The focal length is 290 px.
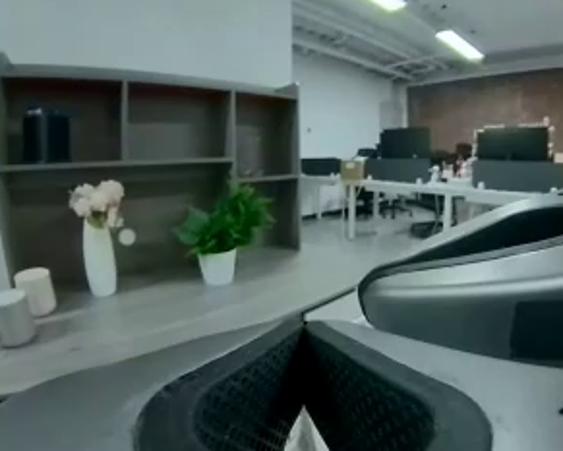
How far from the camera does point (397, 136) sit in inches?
107.80

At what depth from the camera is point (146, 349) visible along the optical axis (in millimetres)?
508

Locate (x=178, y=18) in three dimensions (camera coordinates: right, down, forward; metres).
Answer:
(-0.327, -0.630, 0.746)

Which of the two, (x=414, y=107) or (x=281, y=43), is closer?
(x=281, y=43)

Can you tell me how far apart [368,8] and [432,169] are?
1.991 m

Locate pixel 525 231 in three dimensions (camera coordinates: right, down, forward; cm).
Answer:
(10.6, 0.6, 10.6)

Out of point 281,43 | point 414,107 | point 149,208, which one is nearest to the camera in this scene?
point 149,208

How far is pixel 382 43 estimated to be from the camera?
3274 millimetres

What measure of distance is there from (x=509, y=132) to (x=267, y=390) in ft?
8.688

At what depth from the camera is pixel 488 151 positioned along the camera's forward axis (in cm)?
205.4

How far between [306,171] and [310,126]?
786mm

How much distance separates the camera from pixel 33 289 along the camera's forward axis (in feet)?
1.768

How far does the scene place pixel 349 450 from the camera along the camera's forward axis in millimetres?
87

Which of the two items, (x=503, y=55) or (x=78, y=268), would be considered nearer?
(x=78, y=268)

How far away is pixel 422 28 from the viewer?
2993mm

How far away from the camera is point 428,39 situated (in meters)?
3.308

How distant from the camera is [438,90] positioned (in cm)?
448.7

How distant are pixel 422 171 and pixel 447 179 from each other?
0.245 metres

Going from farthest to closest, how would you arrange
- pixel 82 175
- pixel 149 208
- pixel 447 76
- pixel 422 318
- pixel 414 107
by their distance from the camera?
1. pixel 414 107
2. pixel 447 76
3. pixel 149 208
4. pixel 82 175
5. pixel 422 318

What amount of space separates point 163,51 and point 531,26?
4327 millimetres

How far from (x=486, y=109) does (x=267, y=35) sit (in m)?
4.690

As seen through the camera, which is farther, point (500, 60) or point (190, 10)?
point (500, 60)

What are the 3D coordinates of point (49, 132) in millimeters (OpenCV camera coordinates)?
(-538, -195, 556)
